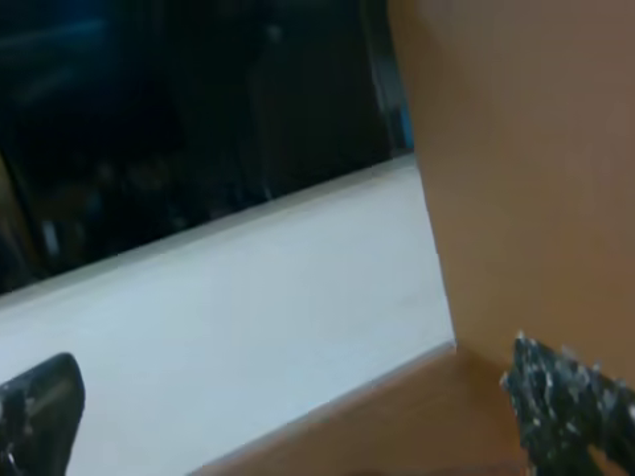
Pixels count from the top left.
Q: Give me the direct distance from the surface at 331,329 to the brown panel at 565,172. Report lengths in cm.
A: Around 43.4 centimetres, point to point.
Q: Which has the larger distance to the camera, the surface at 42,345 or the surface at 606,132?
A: The surface at 42,345 lies farther out.
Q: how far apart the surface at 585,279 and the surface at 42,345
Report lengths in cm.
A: Around 75.0 centimetres.
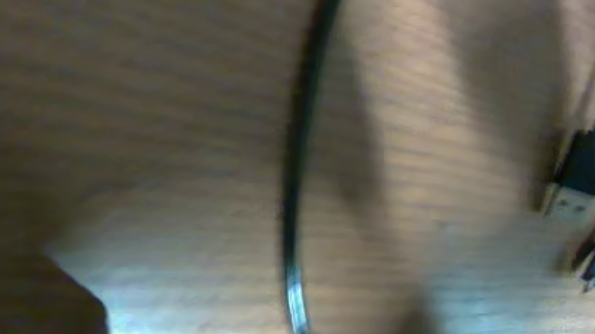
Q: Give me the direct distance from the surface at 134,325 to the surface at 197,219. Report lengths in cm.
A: Around 2.7 centimetres, point to point.
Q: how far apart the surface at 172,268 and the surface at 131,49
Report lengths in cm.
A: Around 4.6 centimetres.
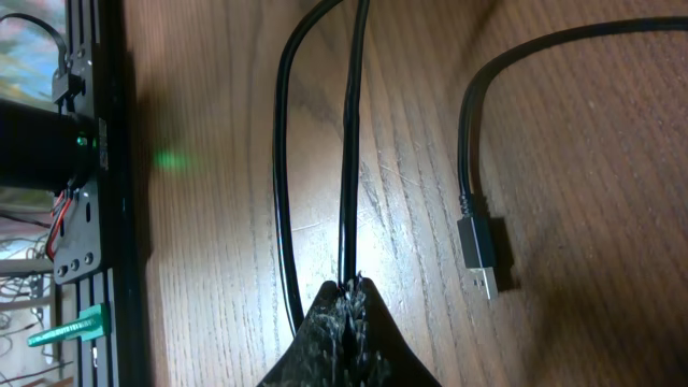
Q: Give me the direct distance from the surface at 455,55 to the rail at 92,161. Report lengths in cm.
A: Around 27.0 centimetres, point to point.
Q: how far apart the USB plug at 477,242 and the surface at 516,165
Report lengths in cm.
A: Around 3.7 centimetres.
